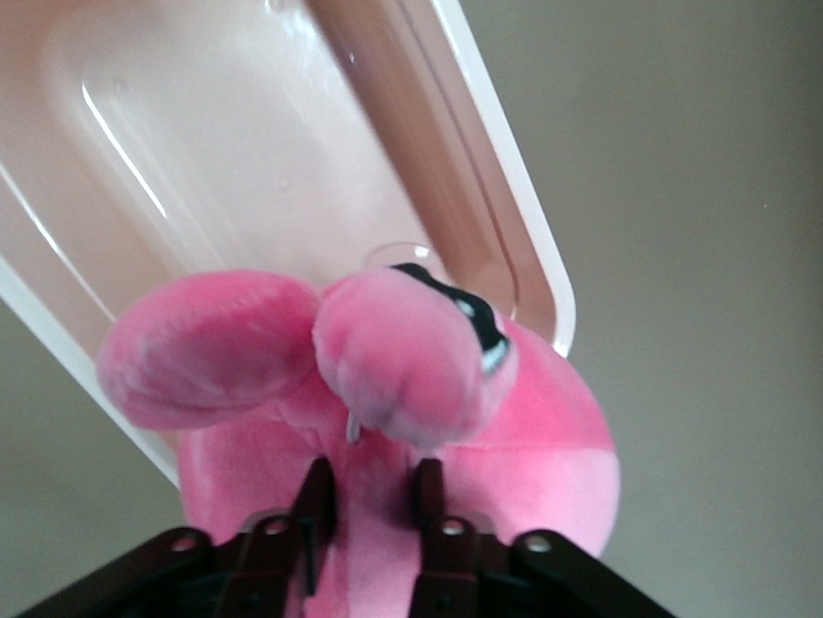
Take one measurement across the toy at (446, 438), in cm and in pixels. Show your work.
Actual size ≈ 14.7 cm
Endpoints: (180, 447), (608, 434)
Size in the image = √((608 - 180)² + (447 - 434)²) = 428 px
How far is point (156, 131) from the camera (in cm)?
33.2
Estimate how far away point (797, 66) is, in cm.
40.5
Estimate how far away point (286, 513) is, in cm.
13.7
